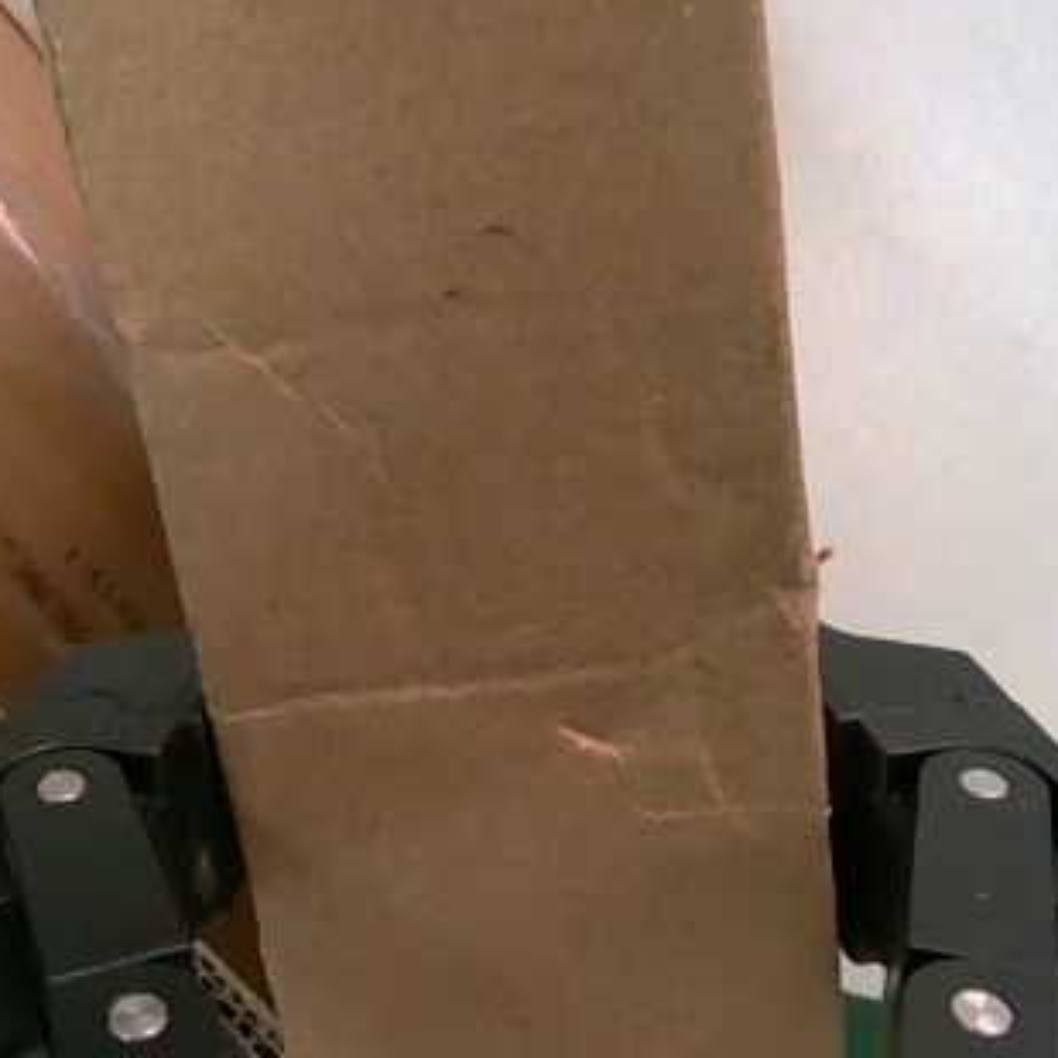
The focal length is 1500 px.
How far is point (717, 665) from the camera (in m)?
0.125
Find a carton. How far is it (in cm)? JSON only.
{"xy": [446, 234], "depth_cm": 11.7}
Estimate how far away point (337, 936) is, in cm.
13.7
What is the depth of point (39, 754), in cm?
12.6
